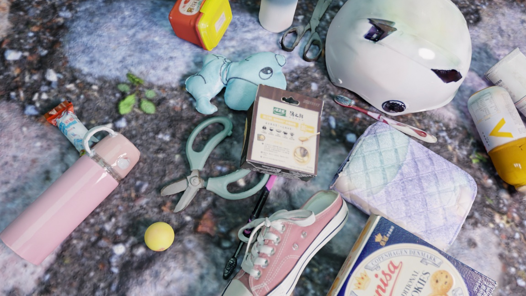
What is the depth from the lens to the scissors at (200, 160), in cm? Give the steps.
Edge pixels: (160, 194), (268, 175)
True size parallel to the image plane: about 17.1 cm
Apparent size = sqrt((268 - 160)^2 + (194 - 175)^2) = 110 px
Focal length: about 420 px
Distance = focal length * true size / apparent size = 420 * 17.1 / 110 = 65.3 cm
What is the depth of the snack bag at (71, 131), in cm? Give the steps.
Edge pixels: (52, 109), (84, 153)
True size parallel to the image plane: about 8.4 cm
Apparent size = sqrt((84 - 52)^2 + (153 - 109)^2) = 54 px
Distance = focal length * true size / apparent size = 420 * 8.4 / 54 = 65.3 cm
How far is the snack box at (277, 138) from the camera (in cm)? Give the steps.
Edge pixels: (291, 91), (276, 175)
True size parallel to the image plane: about 13.2 cm
Apparent size = sqrt((291 - 276)^2 + (175 - 91)^2) = 85 px
Distance = focal length * true size / apparent size = 420 * 13.2 / 85 = 65.2 cm
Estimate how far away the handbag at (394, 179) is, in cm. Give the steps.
Edge pixels: (349, 152), (464, 222)
True size parallel to the image plane: about 20.6 cm
Apparent size = sqrt((464 - 349)^2 + (222 - 152)^2) = 135 px
Distance = focal length * true size / apparent size = 420 * 20.6 / 135 = 64.1 cm
